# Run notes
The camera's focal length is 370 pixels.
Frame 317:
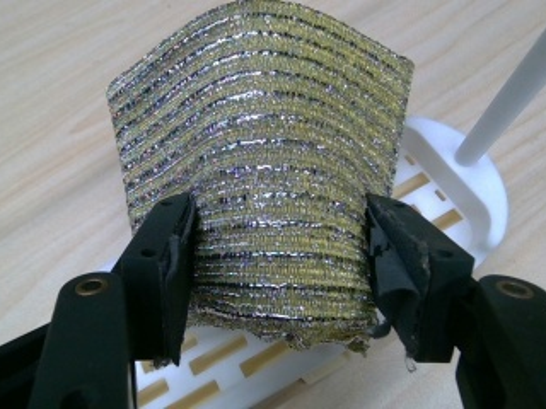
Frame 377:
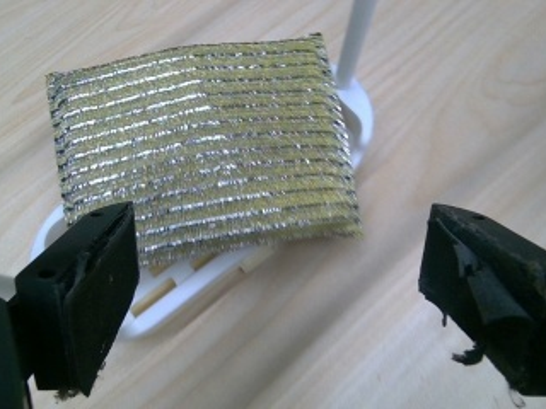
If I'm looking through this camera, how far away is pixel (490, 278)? 7.6cm.
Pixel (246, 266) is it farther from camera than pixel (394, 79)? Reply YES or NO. NO.
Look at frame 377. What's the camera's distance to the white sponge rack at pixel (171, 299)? 15.2cm.
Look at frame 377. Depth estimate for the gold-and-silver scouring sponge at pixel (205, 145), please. 14.4cm.
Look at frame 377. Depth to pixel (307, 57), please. 15.9cm.
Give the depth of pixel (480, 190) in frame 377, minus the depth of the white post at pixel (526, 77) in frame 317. 9.4cm.
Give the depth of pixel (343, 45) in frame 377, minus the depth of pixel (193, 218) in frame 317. 5.6cm.
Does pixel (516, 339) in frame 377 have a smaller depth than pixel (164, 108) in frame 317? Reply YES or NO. YES.
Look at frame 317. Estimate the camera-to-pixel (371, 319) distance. 9.0cm.
